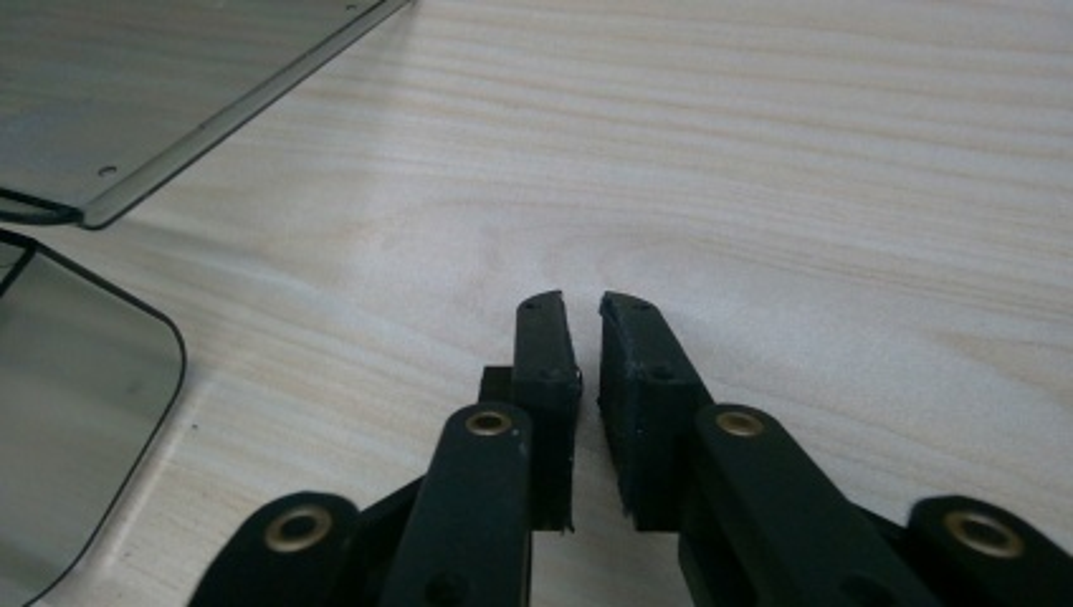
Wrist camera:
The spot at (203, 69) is 0 millimetres above the table.
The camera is 109 millimetres above the table.
